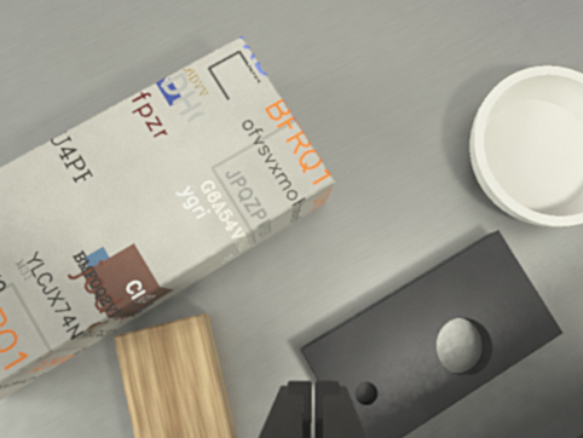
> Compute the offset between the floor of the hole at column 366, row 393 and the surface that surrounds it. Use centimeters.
0.9 centimeters
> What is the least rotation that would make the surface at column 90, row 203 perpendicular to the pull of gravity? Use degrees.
0°
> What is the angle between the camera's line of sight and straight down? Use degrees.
10°
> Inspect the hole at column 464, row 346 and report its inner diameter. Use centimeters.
2.6 centimeters
